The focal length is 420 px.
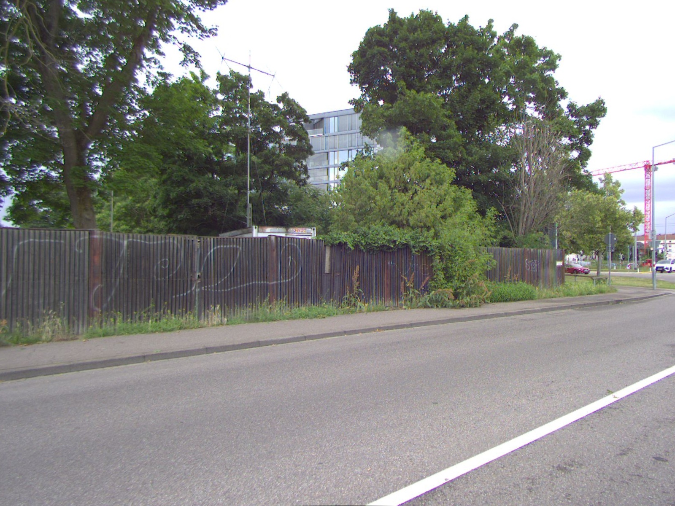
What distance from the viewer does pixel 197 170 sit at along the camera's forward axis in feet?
101

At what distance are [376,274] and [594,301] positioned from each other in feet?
29.8

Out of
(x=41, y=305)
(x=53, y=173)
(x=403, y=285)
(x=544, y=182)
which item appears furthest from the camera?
(x=544, y=182)

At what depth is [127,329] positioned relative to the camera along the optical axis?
27.9ft

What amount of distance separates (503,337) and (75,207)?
625 inches

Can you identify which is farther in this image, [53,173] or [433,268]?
[53,173]

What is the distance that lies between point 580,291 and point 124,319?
1862 cm

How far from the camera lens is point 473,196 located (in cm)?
2019

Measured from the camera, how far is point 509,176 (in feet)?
65.1

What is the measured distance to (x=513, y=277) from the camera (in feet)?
54.8

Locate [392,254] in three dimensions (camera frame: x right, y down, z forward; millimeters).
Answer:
(1782, 33, 13391)

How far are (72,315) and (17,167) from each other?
1135cm

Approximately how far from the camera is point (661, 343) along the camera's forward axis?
24.3 ft

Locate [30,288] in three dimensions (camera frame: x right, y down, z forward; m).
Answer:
(-5.78, 0.65, 7.92)

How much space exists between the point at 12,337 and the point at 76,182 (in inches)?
336

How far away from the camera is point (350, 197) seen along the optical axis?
20092mm

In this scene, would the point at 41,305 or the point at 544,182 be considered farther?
the point at 544,182

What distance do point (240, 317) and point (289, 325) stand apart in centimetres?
175

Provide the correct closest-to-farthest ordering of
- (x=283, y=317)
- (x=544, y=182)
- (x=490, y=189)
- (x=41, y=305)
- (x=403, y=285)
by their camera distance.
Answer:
(x=41, y=305), (x=283, y=317), (x=403, y=285), (x=544, y=182), (x=490, y=189)

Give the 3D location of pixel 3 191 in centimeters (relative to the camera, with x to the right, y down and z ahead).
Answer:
(-1318, -233, 1666)

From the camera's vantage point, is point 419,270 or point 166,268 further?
point 419,270

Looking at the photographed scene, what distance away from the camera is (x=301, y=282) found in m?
11.4

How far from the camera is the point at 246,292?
10399 millimetres
